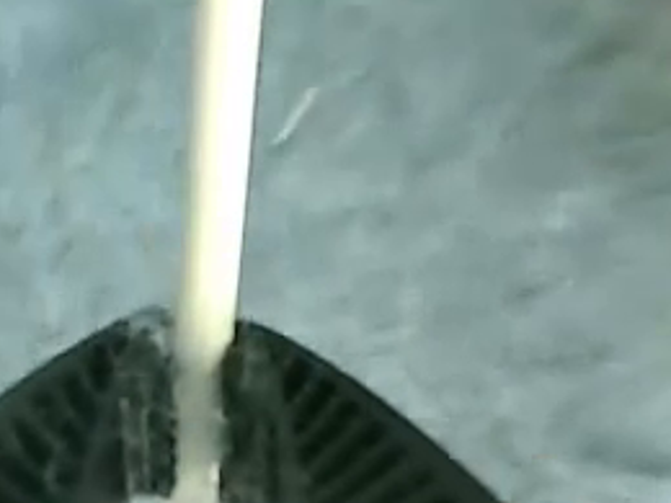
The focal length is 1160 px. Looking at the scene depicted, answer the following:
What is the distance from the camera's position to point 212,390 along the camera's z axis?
127mm

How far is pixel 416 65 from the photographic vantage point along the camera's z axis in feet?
0.514

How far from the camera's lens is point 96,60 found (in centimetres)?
15.2

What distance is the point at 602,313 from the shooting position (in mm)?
171

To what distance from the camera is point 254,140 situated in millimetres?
158

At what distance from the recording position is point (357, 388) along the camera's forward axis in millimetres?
117

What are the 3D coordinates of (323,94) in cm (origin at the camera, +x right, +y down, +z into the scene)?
(-0.2, -2.1, 15.7)

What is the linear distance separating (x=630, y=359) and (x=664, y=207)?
0.076 ft

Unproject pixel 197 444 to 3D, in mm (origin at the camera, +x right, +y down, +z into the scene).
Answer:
(-15, 21, 129)

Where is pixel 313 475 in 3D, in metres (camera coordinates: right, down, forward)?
(-0.002, 0.020, 0.105)

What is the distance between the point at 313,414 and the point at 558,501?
3.07 inches

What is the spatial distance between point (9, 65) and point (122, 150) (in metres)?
0.019

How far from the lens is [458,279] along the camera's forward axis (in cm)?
16.7

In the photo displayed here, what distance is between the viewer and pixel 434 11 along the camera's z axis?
0.154m

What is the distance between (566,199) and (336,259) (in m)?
0.033

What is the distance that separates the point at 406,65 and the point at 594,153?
30 millimetres

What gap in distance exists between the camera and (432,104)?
159mm
